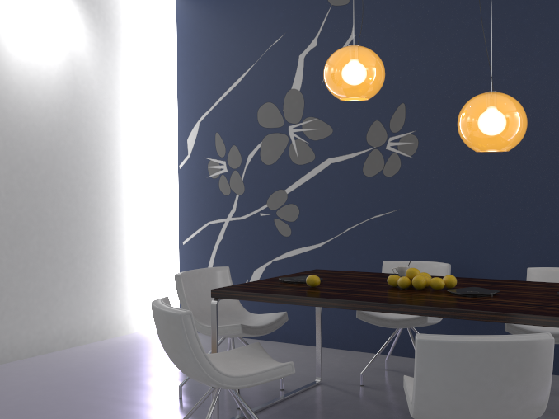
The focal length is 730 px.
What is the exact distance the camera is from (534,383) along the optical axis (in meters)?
2.61

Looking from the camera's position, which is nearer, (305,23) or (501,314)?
(501,314)

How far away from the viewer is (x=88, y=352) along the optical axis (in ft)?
20.4

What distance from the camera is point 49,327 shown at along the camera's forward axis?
622cm

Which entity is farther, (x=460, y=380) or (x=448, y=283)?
(x=448, y=283)

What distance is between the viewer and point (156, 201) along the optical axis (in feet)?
23.7

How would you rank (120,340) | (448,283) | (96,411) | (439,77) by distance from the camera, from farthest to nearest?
(120,340), (439,77), (96,411), (448,283)

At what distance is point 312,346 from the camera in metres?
6.23

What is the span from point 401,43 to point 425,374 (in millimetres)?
3606

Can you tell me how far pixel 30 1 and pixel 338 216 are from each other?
9.98ft

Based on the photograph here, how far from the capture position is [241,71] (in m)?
6.58

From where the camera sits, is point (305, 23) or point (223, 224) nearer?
point (305, 23)

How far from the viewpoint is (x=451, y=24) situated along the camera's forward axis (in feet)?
17.9

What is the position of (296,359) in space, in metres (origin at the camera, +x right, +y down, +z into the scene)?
(0.14, 1.17, 5.78)

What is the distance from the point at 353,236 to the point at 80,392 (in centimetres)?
238

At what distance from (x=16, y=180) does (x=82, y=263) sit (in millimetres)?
963

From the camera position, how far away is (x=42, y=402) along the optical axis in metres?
4.78

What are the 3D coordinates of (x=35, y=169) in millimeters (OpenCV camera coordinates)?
(-1972, -327, 6090)

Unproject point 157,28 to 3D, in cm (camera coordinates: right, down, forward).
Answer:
(-119, -177, 721)

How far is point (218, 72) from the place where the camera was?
6727 millimetres

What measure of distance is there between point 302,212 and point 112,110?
2.00 m

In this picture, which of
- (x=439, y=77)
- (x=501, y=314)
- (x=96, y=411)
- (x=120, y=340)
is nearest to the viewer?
(x=501, y=314)

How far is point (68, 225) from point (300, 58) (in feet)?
7.98
